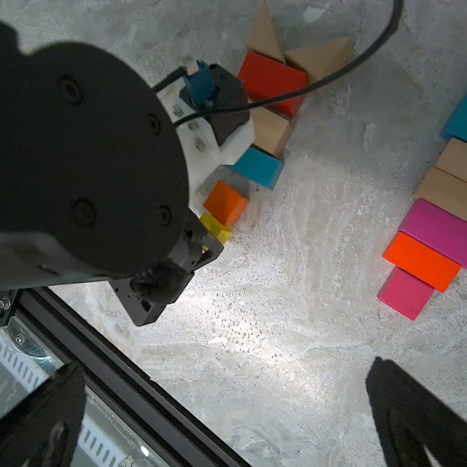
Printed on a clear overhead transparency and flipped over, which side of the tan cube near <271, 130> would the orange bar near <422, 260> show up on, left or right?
Left
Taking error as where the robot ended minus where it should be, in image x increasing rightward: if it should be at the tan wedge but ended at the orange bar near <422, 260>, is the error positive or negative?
Positive
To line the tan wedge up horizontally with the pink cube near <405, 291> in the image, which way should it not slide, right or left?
Left
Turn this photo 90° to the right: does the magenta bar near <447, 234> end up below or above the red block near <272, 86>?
Below
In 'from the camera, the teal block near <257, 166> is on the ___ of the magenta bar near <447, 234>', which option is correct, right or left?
Left
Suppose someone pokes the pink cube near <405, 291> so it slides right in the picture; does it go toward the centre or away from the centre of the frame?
Away from the centre
